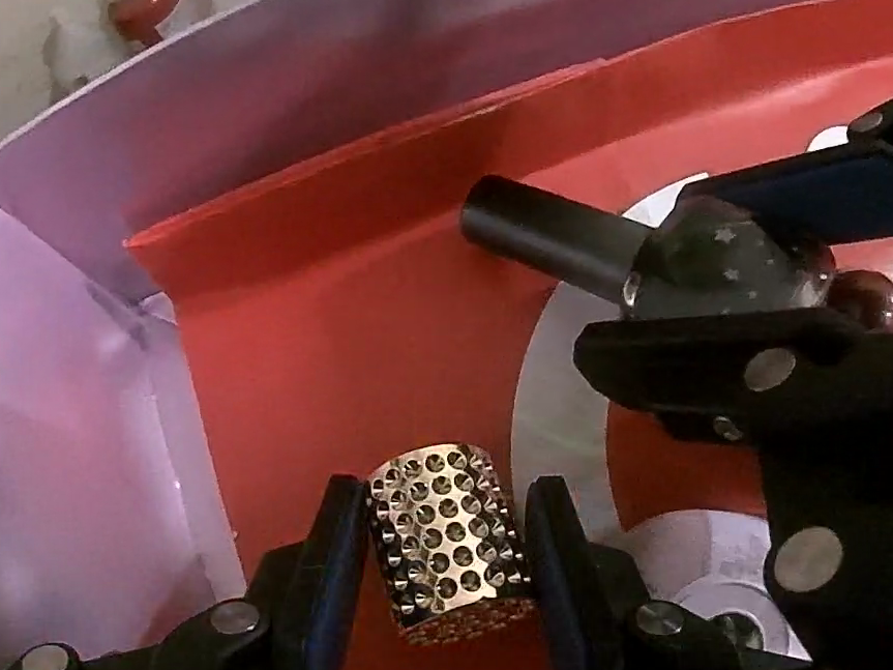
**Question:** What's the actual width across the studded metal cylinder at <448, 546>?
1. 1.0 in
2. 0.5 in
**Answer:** 1

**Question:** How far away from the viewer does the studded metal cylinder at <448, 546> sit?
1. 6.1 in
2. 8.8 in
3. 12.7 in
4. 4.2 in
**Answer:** 4

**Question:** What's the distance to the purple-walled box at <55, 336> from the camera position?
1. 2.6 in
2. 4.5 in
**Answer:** 2

